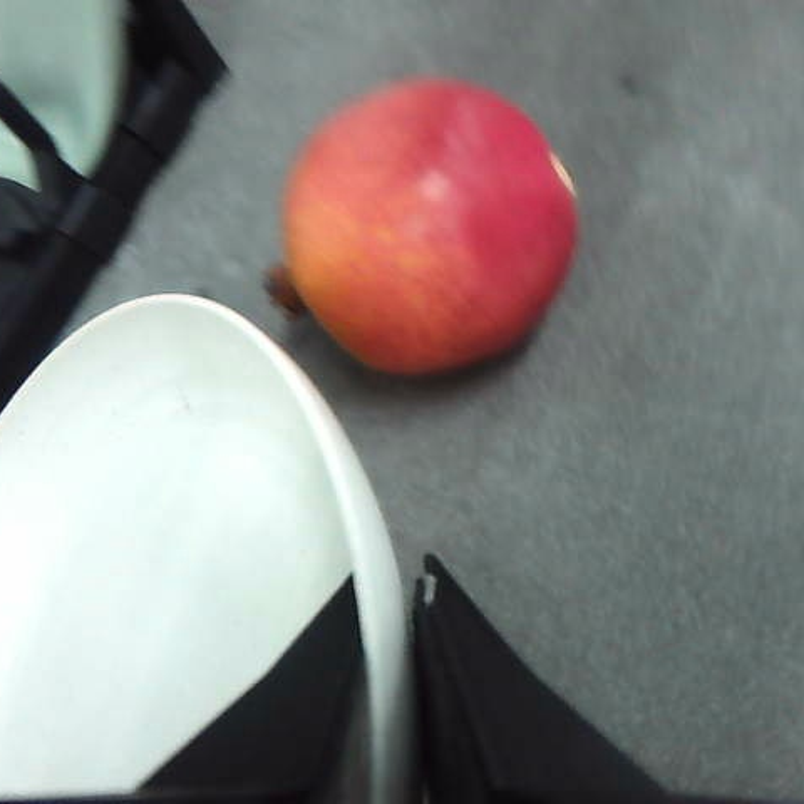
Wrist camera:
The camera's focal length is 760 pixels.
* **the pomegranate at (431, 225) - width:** 7.7 centimeters
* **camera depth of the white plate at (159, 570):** 19.9 centimeters
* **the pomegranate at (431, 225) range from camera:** 17.7 centimeters
